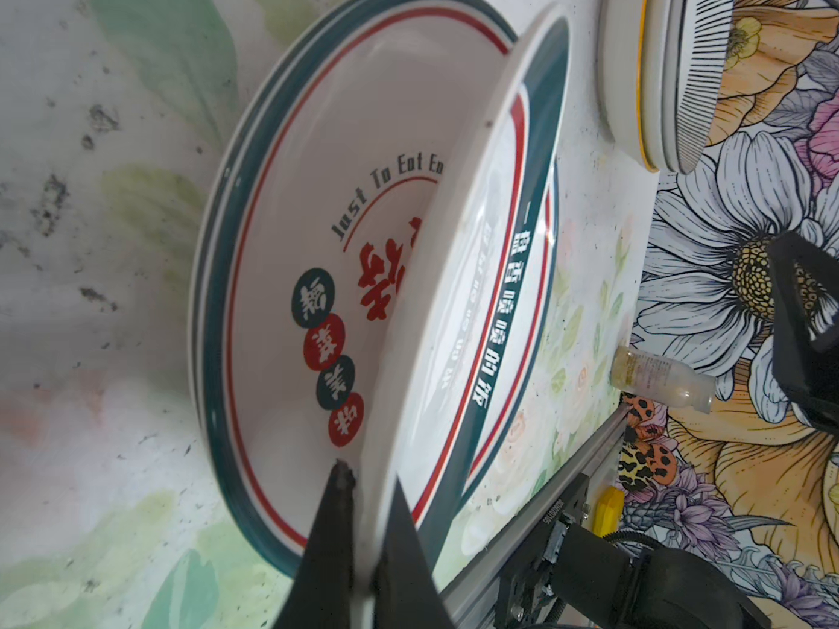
Measured across, the small bottle comes to 4.7 cm.
